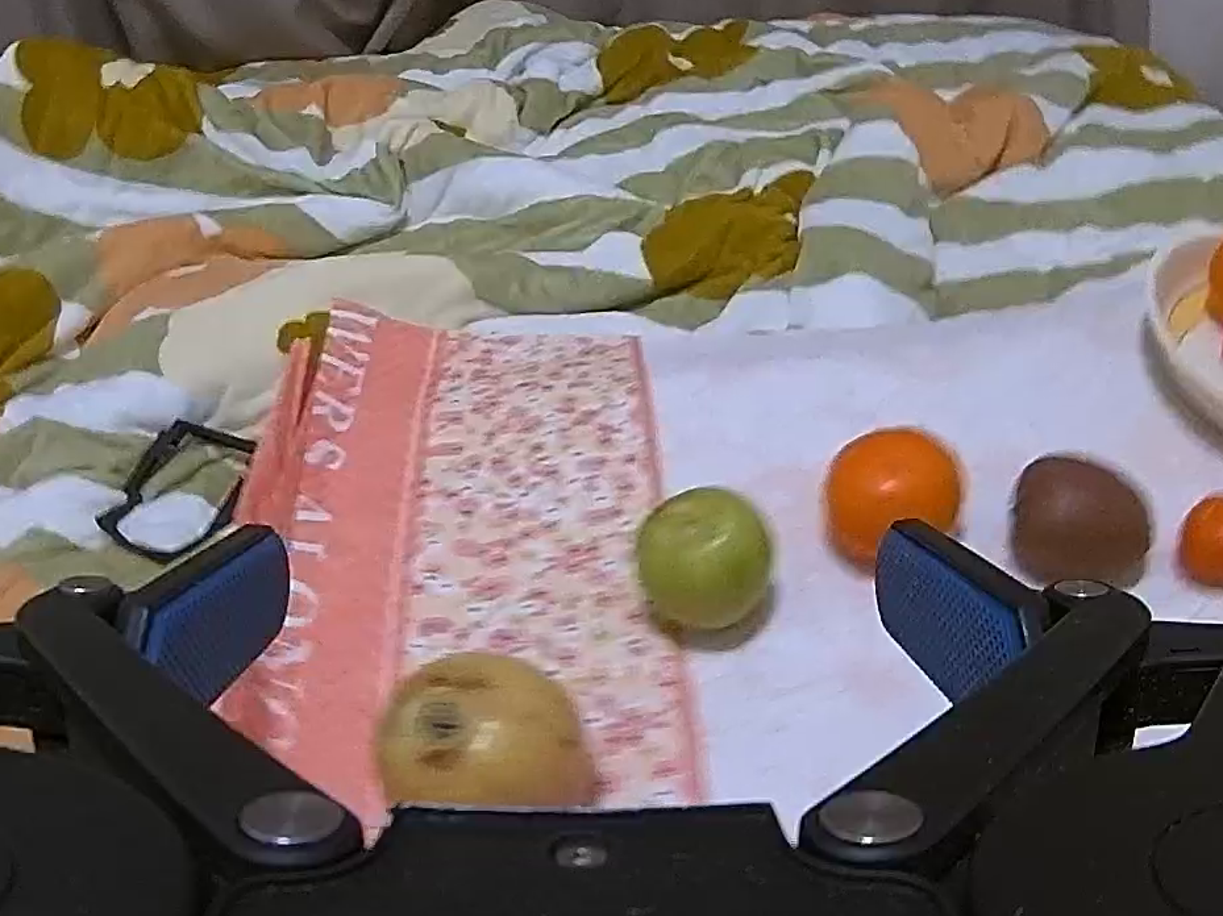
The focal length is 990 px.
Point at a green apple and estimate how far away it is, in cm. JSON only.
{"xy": [703, 554], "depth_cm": 34.3}
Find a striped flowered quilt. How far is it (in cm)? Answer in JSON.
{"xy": [450, 186], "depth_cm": 102.0}
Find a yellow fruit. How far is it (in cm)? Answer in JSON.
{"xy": [483, 725], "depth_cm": 27.4}
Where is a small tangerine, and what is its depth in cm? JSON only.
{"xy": [1217, 537], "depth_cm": 32.9}
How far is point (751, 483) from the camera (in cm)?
42.4
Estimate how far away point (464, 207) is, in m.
1.005
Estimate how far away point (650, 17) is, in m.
1.542
